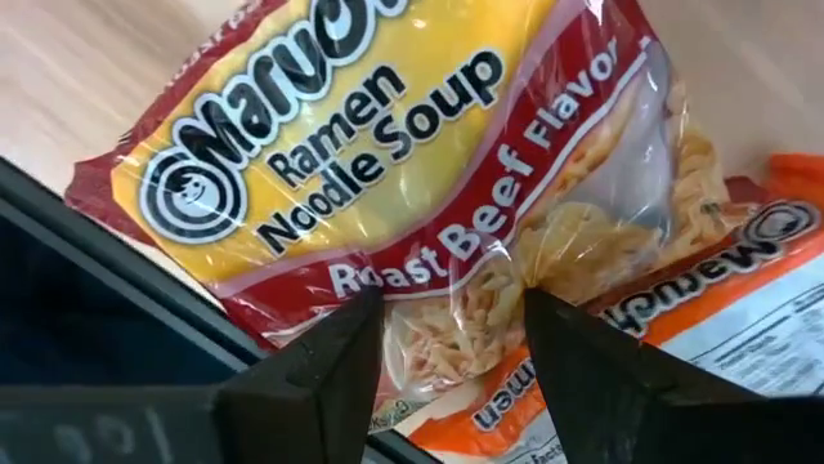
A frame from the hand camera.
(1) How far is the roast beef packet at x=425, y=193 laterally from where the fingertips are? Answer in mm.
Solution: left 9 mm
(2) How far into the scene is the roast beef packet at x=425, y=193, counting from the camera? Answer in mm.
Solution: 88 mm
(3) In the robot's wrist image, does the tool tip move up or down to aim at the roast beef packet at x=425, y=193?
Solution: up
